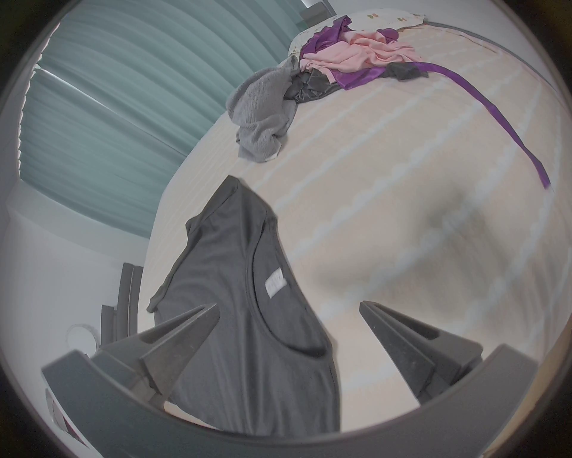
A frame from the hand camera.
spatial distance pixel (392, 271) to pixel (371, 112) (metres): 0.231
pixel (420, 289) distance from pixel (222, 234) (metres): 0.296
nearer to lens (pixel (222, 234) / pixel (392, 271)): pixel (392, 271)
